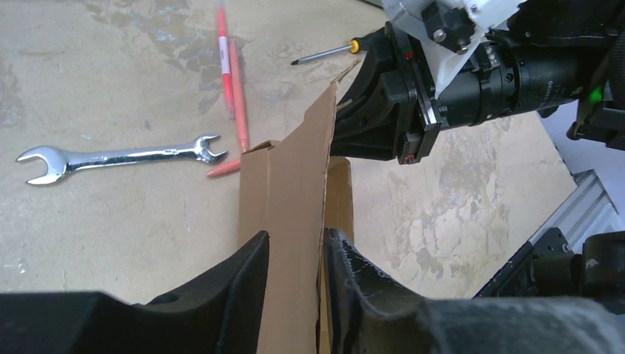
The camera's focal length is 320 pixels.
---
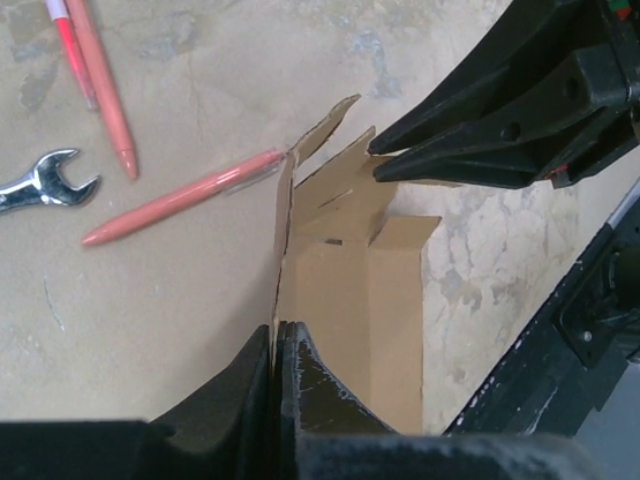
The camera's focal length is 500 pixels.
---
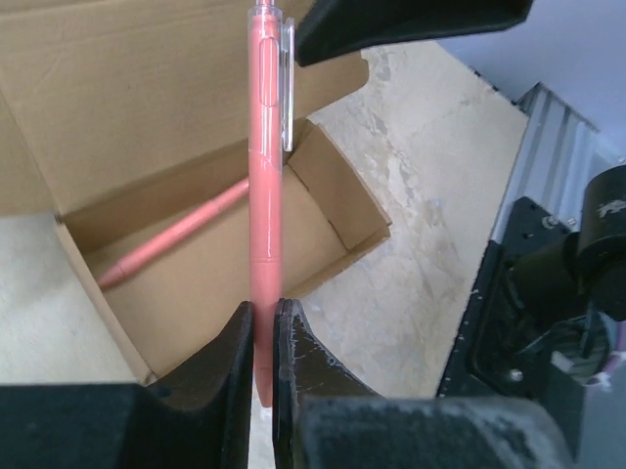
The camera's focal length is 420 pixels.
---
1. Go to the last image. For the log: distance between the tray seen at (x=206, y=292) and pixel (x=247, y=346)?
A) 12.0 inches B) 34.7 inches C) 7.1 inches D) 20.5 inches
C
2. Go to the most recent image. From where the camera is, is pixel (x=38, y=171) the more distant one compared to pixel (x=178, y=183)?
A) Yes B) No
B
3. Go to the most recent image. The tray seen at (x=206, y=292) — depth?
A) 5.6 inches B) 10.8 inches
B
